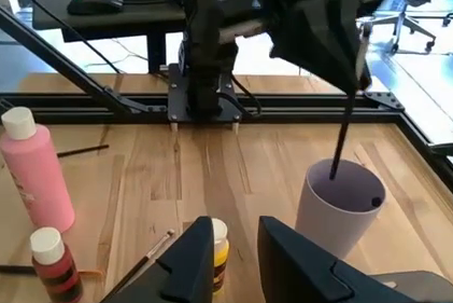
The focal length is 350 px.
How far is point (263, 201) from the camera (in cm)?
48.5
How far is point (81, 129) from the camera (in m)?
0.580
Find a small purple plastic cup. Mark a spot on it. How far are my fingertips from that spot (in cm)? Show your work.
Where the fingertips would meet: at (240, 227), depth ≈ 10.9 cm
Small purple plastic cup: at (340, 220), depth ≈ 31.3 cm
Forward = object depth − fingertip depth = 31.3 − 10.9 = 20.4 cm
Right of the fingertips ≈ 10.9 cm
Down from the fingertips ≈ 2.9 cm
Distance = √(forward² + right² + down²) = √(20.4² + 10.9² + 2.9²) = 23.3 cm
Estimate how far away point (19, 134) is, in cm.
33.3
